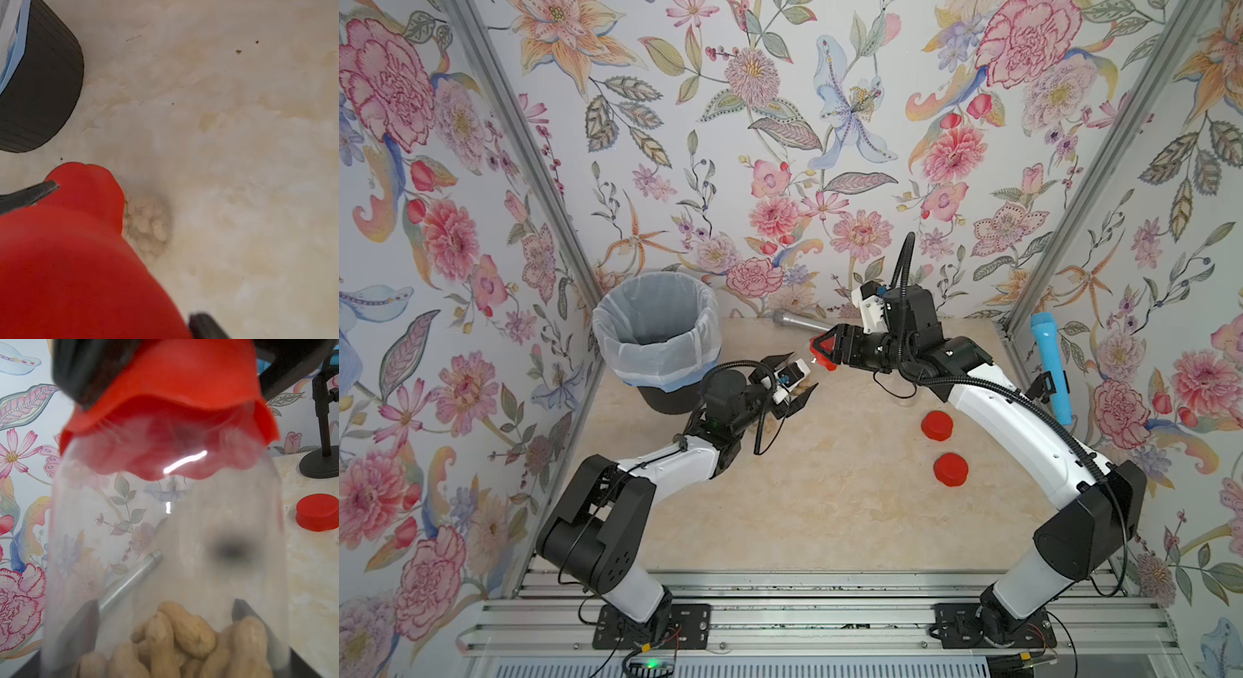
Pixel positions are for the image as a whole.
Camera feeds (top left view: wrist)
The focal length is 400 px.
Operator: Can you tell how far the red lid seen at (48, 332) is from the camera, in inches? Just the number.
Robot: 3
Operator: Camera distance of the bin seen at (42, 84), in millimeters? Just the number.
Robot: 419
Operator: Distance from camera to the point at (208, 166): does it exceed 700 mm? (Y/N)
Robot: N
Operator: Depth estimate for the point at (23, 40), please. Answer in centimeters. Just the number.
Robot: 35
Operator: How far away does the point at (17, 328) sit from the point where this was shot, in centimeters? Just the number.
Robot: 8
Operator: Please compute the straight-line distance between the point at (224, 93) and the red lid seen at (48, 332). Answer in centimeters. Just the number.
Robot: 37
